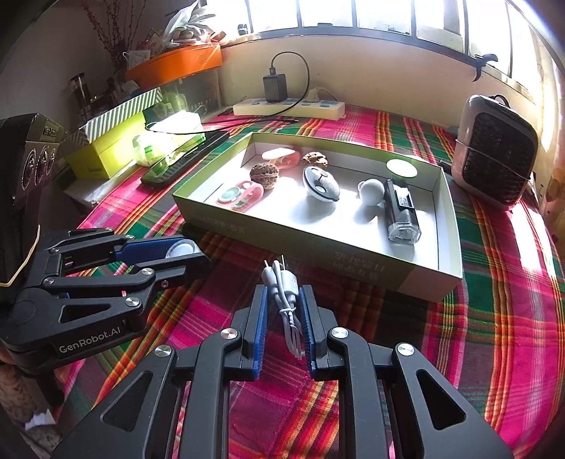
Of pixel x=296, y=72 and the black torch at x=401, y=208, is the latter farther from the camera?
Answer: no
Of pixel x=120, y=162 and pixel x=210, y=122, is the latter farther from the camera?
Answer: yes
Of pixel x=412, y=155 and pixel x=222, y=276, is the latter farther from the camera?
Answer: no
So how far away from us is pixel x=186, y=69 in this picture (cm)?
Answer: 35.9 cm
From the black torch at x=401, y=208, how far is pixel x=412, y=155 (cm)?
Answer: 17.5 cm
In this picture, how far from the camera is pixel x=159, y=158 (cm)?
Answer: 31.7 cm
